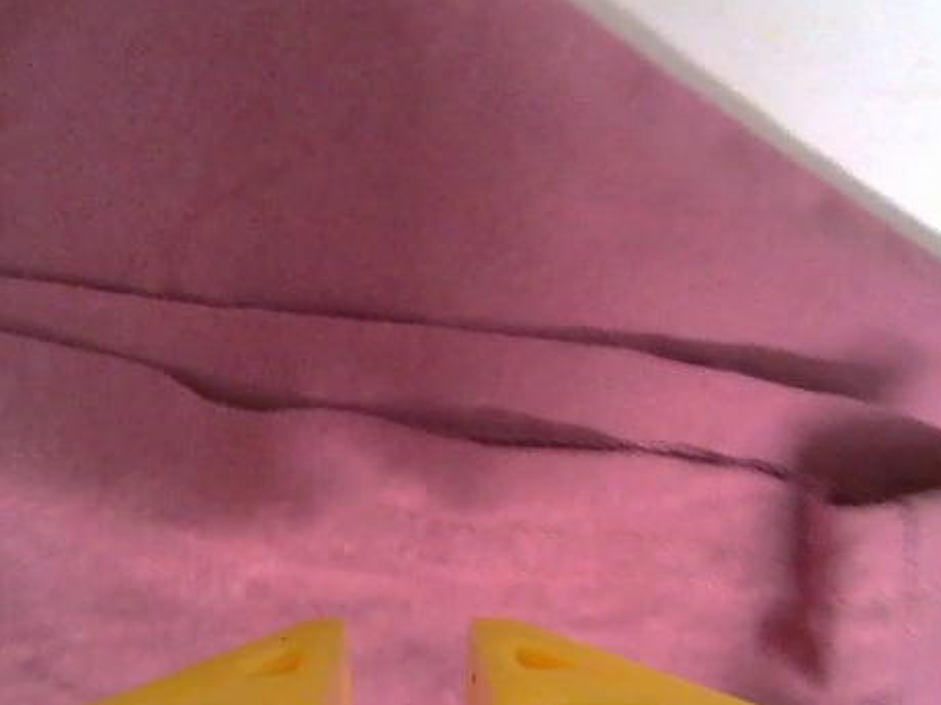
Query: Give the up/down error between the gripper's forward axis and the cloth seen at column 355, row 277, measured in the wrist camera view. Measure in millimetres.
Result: Up by 32 millimetres
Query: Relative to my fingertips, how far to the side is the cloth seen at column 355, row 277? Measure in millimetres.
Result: Left by 7 millimetres
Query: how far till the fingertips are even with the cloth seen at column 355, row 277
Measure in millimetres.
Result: 40 millimetres
